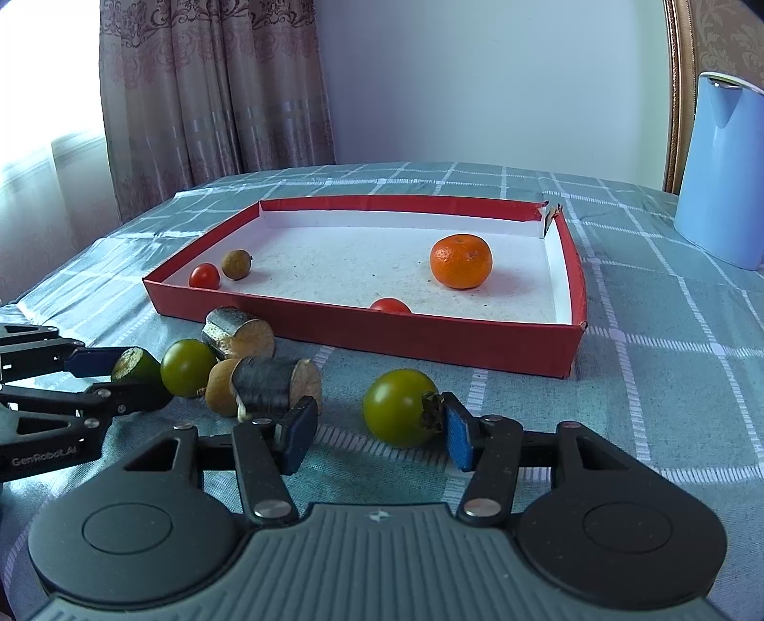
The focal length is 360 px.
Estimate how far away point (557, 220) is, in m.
0.284
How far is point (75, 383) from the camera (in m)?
0.194
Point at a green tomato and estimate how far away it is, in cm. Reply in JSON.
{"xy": [399, 406], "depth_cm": 12.6}
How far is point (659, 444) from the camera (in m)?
0.127
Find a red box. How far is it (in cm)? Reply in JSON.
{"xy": [430, 344], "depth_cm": 18.7}
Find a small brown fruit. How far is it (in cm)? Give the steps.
Position in the image: (237, 264)
Opposite edges: (234, 281), (238, 249)
Size in pixels = √((238 - 234)² + (281 - 249)²) = 32 px
Real size ≈ 2.7 cm
Distance from the camera = focal length · real size / size in pixels = 360 · 2.7 / 32 = 30.4 cm
